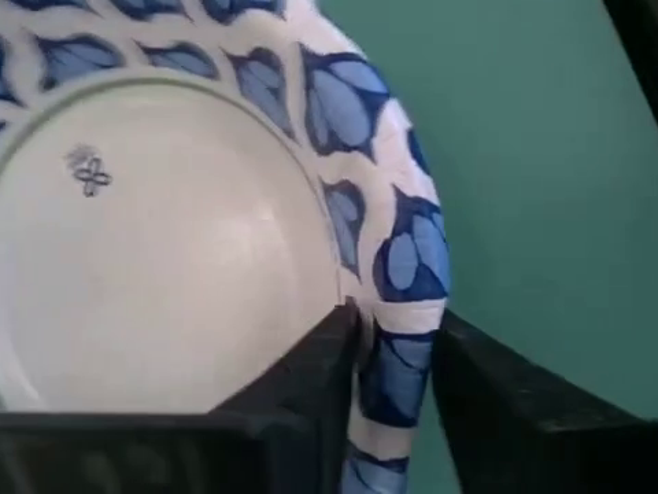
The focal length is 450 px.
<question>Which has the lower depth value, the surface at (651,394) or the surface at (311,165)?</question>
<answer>The surface at (311,165)</answer>
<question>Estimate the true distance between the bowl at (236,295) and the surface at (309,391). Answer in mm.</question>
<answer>Around 67 millimetres</answer>
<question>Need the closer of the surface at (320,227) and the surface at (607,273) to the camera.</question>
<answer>The surface at (320,227)</answer>
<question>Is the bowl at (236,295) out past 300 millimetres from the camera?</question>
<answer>No</answer>
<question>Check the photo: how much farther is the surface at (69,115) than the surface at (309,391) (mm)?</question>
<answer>Around 69 millimetres</answer>
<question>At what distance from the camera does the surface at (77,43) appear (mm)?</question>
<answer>Around 127 millimetres</answer>
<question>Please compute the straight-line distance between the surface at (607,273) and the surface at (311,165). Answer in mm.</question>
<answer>Around 107 millimetres</answer>
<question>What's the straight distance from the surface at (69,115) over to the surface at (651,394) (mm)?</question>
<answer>Around 200 millimetres</answer>
